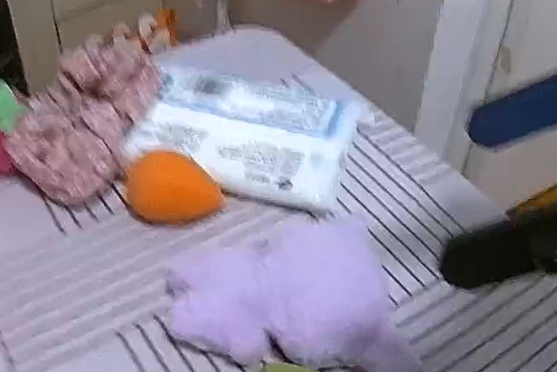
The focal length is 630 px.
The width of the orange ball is 2.0 in.
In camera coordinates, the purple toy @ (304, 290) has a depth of 10.9 in.
